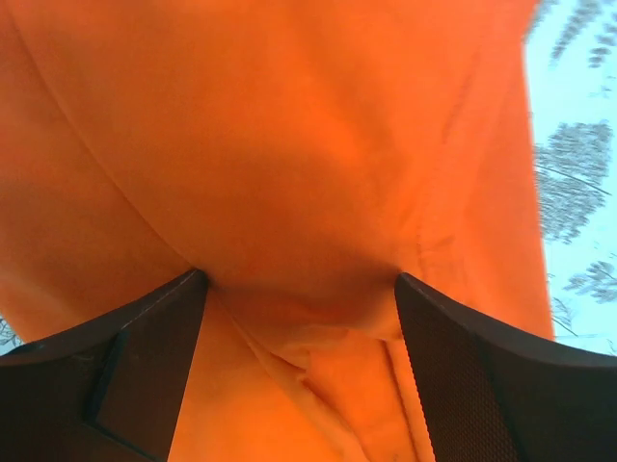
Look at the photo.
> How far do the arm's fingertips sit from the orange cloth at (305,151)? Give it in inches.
Approx. 2.0 in.
